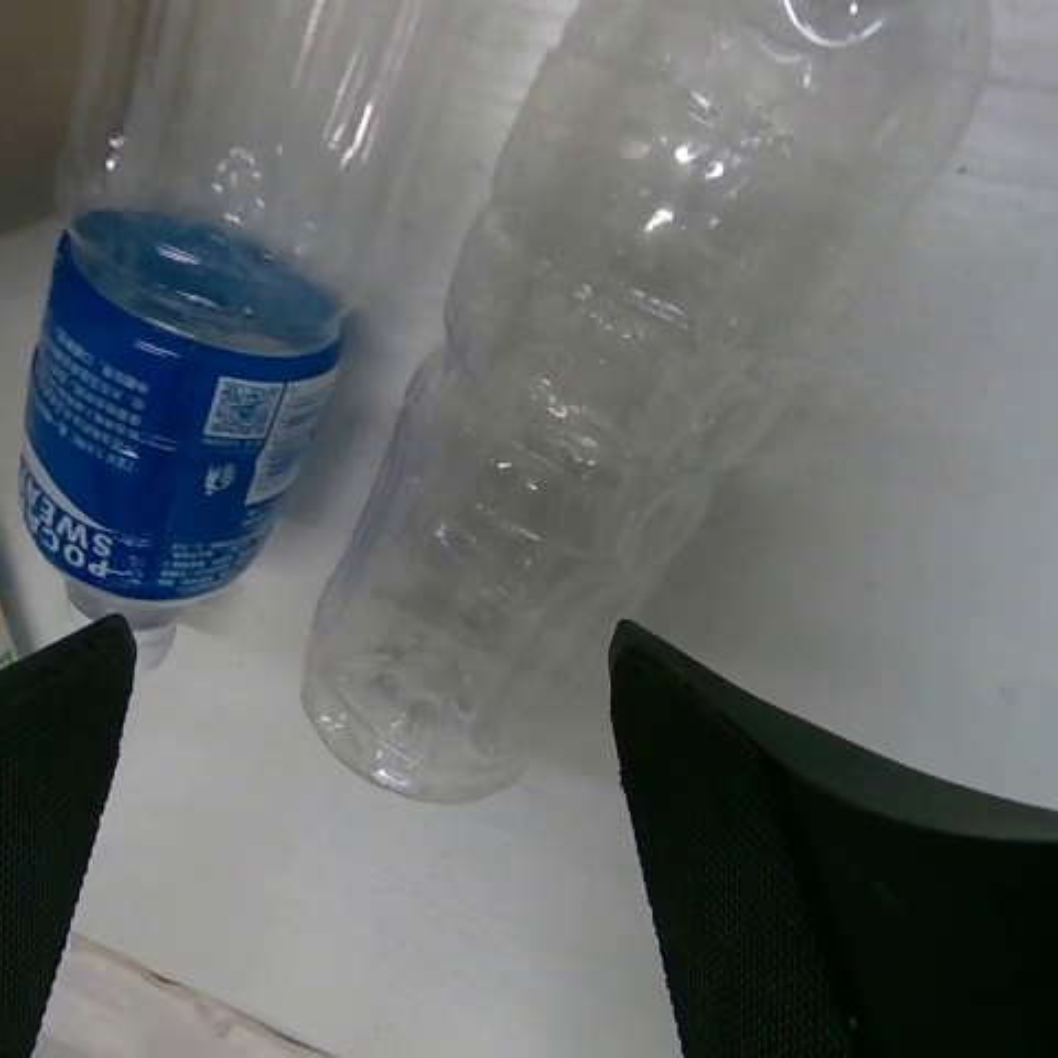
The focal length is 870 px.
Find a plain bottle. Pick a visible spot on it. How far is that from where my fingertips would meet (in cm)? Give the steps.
Where the fingertips would meet: at (369, 638), depth ≈ 14.9 cm
Plain bottle: at (710, 159), depth ≈ 16.8 cm
Ahead = object depth − fingertip depth = 16.8 − 14.9 = 1.9 cm
Right of the fingertips ≈ 6.6 cm
Down from the fingertips ≈ -9.2 cm
Straight-line distance = √(ahead² + right² + down²) = √(1.9² + 6.6² + (-9.2)²) = 11.5 cm
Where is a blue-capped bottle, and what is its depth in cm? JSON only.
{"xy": [236, 159], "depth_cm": 20.0}
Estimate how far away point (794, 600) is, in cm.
20.6
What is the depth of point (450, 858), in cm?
29.1
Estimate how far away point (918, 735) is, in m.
0.211
